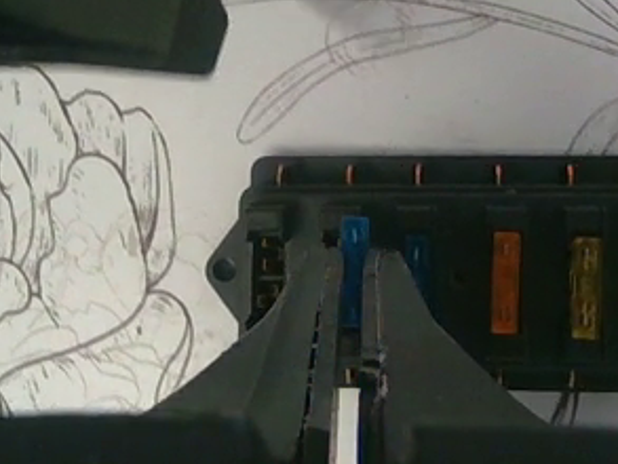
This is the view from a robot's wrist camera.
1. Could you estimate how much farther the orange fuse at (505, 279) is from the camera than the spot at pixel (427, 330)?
6 cm
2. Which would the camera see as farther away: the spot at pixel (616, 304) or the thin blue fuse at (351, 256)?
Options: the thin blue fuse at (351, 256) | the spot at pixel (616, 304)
the spot at pixel (616, 304)
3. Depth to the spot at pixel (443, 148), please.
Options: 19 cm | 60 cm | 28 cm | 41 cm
19 cm
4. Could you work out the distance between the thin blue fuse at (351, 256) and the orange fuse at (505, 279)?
4 cm
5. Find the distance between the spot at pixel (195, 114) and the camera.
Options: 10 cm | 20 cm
20 cm
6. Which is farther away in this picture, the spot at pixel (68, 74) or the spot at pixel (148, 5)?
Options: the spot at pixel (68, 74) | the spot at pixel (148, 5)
the spot at pixel (68, 74)
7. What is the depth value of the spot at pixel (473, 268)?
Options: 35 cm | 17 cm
17 cm
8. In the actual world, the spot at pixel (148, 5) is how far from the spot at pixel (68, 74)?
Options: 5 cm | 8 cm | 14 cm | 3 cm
8 cm
